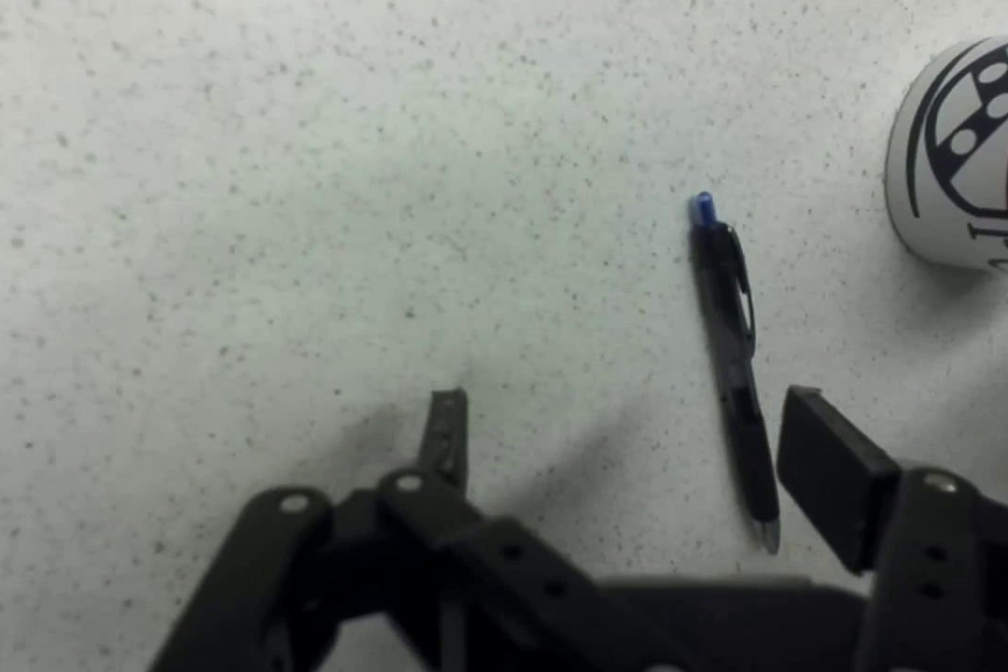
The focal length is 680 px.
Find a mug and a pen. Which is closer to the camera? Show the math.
Mug: pixel (974, 168), depth ≈ 20.9 cm
Pen: pixel (732, 373), depth ≈ 23.1 cm
Depths: 20.9 < 23.1
Closer: mug
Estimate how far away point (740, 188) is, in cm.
21.9
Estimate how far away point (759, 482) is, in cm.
24.4
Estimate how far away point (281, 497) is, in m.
0.111
